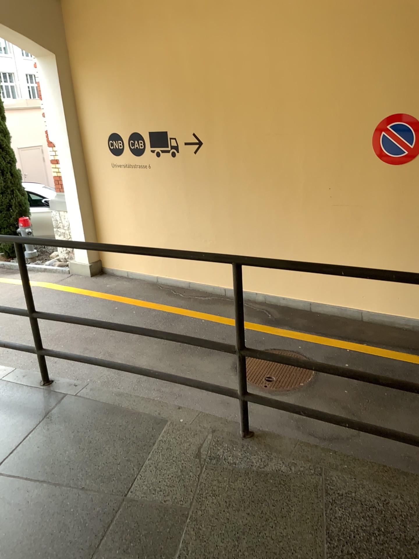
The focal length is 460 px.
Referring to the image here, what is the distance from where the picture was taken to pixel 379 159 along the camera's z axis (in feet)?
15.8

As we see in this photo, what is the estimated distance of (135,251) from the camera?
88.8 inches

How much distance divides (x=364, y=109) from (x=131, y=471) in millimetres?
4293

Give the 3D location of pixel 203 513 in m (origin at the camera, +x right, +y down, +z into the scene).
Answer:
(-0.02, 0.97, 1.88)

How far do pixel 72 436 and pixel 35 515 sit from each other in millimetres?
476

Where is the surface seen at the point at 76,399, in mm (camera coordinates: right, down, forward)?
(-765, 730, 2689)

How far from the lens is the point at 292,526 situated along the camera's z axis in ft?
5.89

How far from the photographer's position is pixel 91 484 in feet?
6.74

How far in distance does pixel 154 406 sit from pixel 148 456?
42 centimetres

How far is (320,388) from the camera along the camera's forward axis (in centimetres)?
412

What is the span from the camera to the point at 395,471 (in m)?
2.04

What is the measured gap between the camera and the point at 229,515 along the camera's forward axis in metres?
1.86

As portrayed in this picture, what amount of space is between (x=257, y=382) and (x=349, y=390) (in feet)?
2.73

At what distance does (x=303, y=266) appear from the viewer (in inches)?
79.5

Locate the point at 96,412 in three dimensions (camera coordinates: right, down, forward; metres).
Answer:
(-0.62, 0.76, 2.55)

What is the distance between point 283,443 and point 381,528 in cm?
57

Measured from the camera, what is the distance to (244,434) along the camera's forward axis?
2297mm
